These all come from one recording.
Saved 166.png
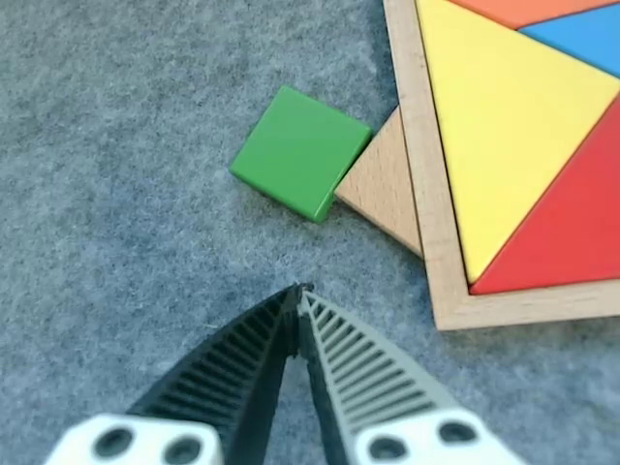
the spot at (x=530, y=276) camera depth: 4.7 in
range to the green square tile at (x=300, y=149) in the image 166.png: 5.7 in
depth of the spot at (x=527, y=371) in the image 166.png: 5.0 in
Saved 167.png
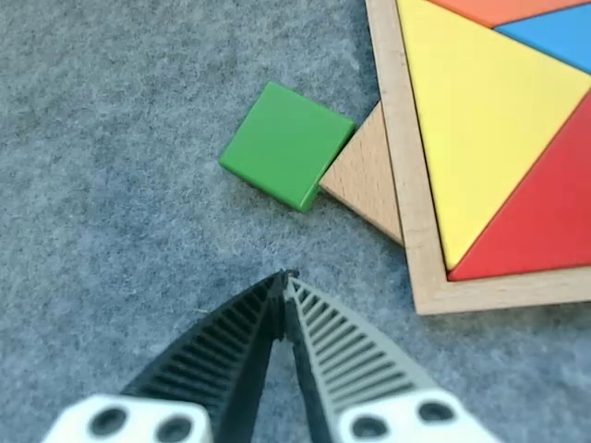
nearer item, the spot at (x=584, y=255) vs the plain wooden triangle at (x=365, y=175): the spot at (x=584, y=255)
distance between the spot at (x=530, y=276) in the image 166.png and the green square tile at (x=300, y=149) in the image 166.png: 3.1 in
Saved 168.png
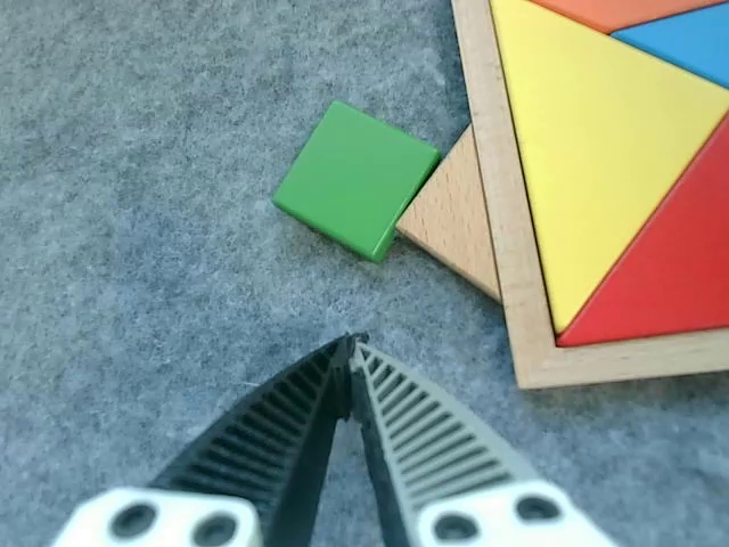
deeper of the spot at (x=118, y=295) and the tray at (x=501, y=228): the spot at (x=118, y=295)
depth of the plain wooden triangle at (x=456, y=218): 5.4 in
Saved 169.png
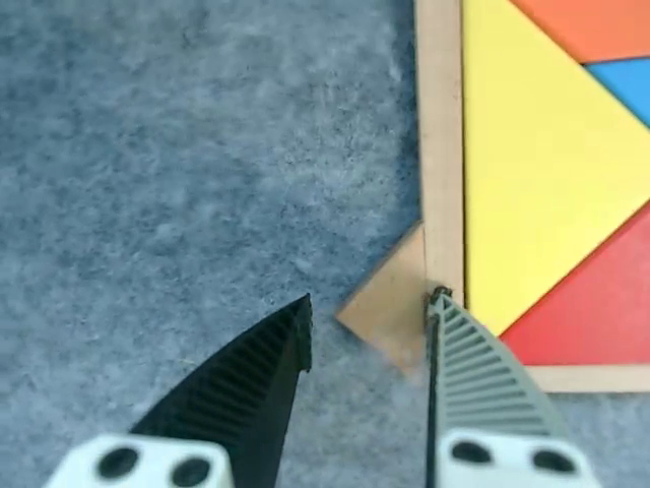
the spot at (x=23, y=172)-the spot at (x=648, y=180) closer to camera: the spot at (x=648, y=180)
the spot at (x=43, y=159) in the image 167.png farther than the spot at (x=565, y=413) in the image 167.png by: 2.7 in
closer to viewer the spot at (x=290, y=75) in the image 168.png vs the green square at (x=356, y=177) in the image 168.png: the green square at (x=356, y=177) in the image 168.png
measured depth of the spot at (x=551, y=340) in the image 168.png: 4.9 in
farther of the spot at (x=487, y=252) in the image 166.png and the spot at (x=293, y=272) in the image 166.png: the spot at (x=293, y=272) in the image 166.png
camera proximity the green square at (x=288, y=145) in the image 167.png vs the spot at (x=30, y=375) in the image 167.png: the green square at (x=288, y=145) in the image 167.png
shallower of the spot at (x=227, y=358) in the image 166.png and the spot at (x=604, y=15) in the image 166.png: the spot at (x=227, y=358) in the image 166.png
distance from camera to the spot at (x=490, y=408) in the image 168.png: 5.4 in
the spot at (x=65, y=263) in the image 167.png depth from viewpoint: 6.8 in
